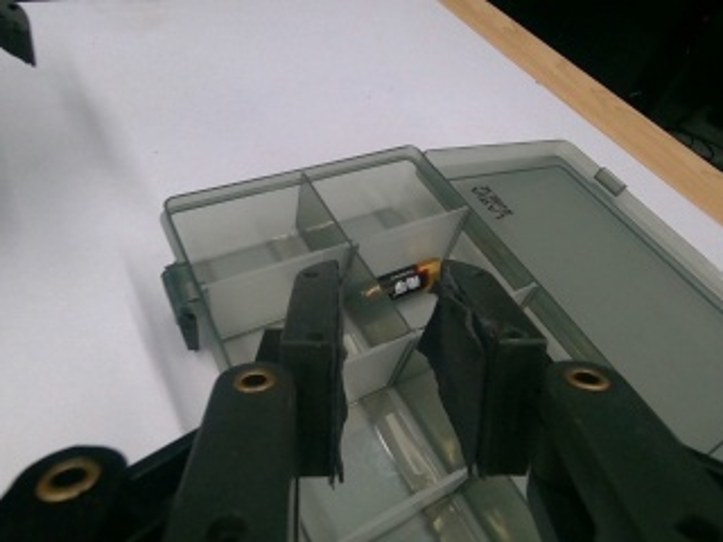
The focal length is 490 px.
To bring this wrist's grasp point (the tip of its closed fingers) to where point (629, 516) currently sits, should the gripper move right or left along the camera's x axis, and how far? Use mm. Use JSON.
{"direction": "right", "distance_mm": 20}

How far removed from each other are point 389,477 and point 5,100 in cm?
30.5

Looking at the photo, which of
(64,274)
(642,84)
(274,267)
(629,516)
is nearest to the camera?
(629,516)

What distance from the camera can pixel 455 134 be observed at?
343 millimetres

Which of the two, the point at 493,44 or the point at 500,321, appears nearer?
the point at 500,321

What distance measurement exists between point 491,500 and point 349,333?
0.09 m

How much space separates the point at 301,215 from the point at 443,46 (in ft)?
0.87

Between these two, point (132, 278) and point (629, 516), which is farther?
point (132, 278)

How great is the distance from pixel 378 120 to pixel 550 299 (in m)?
0.19

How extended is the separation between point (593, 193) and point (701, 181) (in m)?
0.14

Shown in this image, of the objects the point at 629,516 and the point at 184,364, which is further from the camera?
the point at 184,364

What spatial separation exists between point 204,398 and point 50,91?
0.766ft

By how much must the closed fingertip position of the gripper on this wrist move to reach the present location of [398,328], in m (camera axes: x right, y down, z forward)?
(0.009, 0.016, 0.077)

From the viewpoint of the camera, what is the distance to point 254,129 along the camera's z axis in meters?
0.31

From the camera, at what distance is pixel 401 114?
0.35 m

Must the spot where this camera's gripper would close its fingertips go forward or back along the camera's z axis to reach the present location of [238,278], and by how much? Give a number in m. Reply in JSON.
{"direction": "forward", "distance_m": 0.071}

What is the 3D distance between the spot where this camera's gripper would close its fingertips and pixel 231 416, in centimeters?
5.7

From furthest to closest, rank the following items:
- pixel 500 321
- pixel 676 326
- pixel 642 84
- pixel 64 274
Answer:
pixel 642 84
pixel 676 326
pixel 64 274
pixel 500 321

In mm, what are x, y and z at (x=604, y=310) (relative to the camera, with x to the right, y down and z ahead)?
(127, 21, 259)

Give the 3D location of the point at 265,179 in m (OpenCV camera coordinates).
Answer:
(-0.044, -0.041, 0.221)

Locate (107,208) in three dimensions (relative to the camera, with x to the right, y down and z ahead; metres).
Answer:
(-0.131, -0.032, 0.249)

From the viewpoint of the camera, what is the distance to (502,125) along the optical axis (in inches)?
14.17

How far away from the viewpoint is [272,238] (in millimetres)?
253

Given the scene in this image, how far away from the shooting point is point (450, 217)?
0.754 ft

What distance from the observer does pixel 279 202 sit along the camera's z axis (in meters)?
0.23

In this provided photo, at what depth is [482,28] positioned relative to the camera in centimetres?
50.3

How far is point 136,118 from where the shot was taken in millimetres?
297
